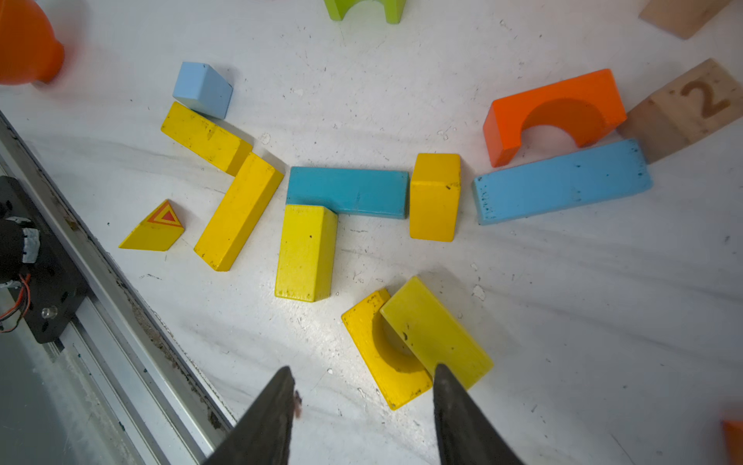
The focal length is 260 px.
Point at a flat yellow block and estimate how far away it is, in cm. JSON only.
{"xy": [438, 329], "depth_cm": 14.6}
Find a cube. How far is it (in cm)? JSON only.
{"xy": [434, 197], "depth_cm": 16.1}
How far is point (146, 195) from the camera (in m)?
0.254
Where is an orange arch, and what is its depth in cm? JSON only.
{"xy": [554, 112], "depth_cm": 15.5}
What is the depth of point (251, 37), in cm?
24.4
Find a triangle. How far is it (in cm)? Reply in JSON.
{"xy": [155, 233], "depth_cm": 21.7}
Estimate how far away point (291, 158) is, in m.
0.217
